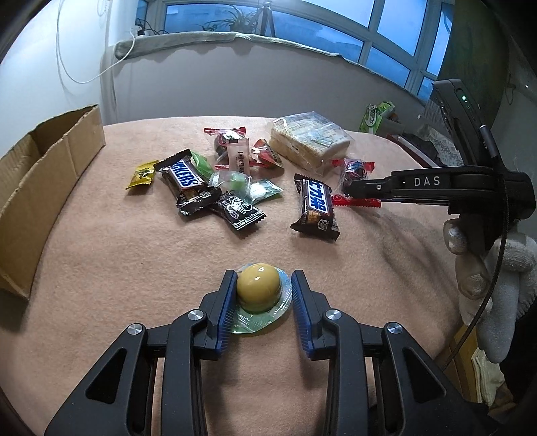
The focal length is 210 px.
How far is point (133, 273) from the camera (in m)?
0.115
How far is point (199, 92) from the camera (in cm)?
60.2
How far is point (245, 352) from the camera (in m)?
0.098
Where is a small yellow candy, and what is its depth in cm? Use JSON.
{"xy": [258, 283], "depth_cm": 10.6}
